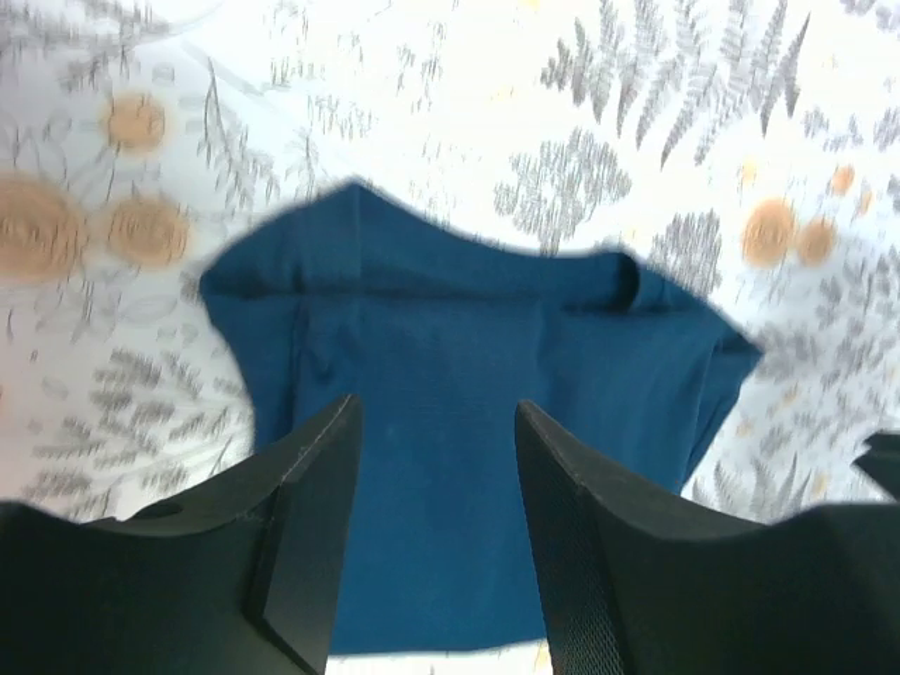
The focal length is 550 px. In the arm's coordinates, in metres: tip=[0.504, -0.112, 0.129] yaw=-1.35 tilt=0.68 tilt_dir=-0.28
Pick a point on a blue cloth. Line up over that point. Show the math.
Blue cloth: at (348, 296)
Spot straight below the gripper: (360, 329)
Error right in the picture ≈ -0.003 m
Error up in the picture ≈ 0.013 m
Picture right, in the arm's axes = (cos(yaw), sin(yaw)) = (cos(-1.35), sin(-1.35)) = (0.219, -0.976)
Picture up, in the arm's axes = (-sin(yaw), cos(yaw)) = (0.976, 0.219)
Move = error right · picture right + error up · picture up = -0.003 · (0.219, -0.976) + 0.013 · (0.976, 0.219) = (0.012, 0.006) m
New position = tip + move = (0.504, -0.112) + (0.012, 0.006) = (0.516, -0.106) m
Length of the move = √(0.012² + 0.006²) = 0.013 m
Lined up before the move (within 0.02 m)? 0.013 < 0.02, so yes
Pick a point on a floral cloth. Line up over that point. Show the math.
Floral cloth: at (717, 139)
Spot straight below the gripper: (360, 329)
Error right in the picture ≈ 0.194 m
Error up in the picture ≈ 0.078 m
Picture right, in the arm's axes = (cos(yaw), sin(yaw)) = (cos(-1.35), sin(-1.35)) = (0.219, -0.976)
Picture up, in the arm's axes = (-sin(yaw), cos(yaw)) = (0.976, 0.219)
Move = error right · picture right + error up · picture up = 0.194 · (0.219, -0.976) + 0.078 · (0.976, 0.219) = (0.119, -0.172) m
New position = tip + move = (0.504, -0.112) + (0.119, -0.172) = (0.623, -0.284) m
Length of the move = √(0.119² + (-0.172)²) = 0.209 m
Lined up before the move (within 0.02 m)? 0.209 ≥ 0.02, so no
